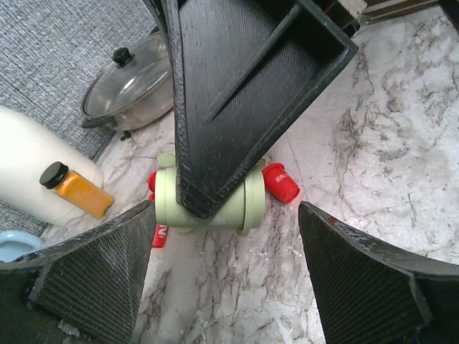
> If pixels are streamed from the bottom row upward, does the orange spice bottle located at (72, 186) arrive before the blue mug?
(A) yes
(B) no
(B) no
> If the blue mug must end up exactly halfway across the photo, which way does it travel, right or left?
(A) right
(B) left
(A) right
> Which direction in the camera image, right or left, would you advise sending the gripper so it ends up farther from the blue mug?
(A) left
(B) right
(B) right
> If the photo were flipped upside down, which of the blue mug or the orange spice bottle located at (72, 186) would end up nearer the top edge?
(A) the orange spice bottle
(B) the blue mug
(B) the blue mug
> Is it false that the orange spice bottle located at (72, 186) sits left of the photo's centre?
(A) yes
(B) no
(B) no
